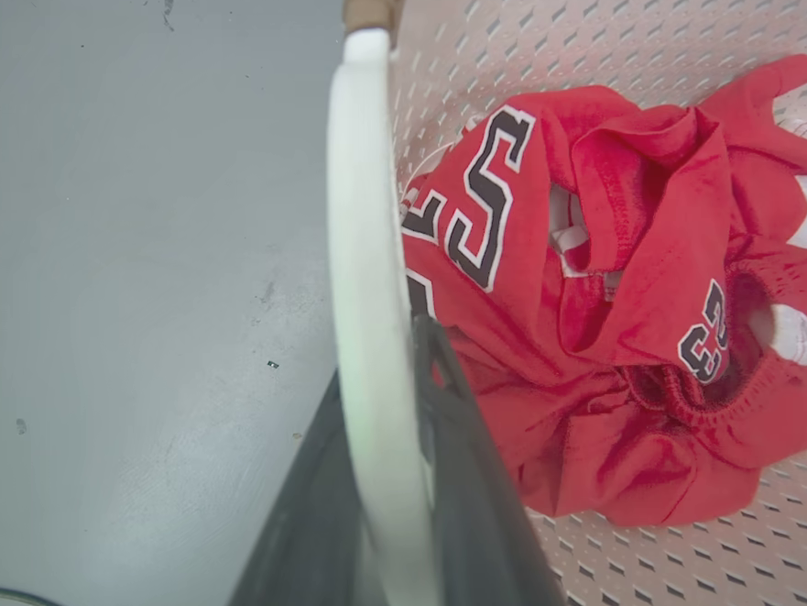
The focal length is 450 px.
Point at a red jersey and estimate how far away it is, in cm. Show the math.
Location: (605, 308)
Edges: (635, 105), (693, 521)
Span in the image = sqrt((693 - 635)^2 + (521 - 105)^2) = 420 px
Physical span: about 18.8 cm
Distance from the camera = focal length * physical span / span in the image = 450 * 18.8 / 420 = 20.1 cm
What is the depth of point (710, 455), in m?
0.200
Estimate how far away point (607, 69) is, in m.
0.200
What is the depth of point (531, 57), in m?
0.181
